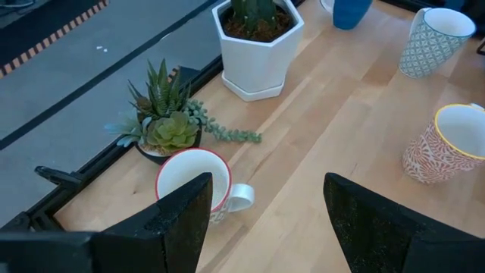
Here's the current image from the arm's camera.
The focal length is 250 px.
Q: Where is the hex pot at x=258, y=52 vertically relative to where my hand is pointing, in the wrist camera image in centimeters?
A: up 5.1
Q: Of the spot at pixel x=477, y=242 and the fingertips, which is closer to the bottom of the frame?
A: the spot at pixel x=477, y=242
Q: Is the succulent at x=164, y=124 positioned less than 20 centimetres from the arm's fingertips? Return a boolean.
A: false
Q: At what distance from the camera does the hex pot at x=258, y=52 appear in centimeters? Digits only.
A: 35.9
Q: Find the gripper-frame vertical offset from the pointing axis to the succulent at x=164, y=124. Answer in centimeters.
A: down 3.9
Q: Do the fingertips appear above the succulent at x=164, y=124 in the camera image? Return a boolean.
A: false
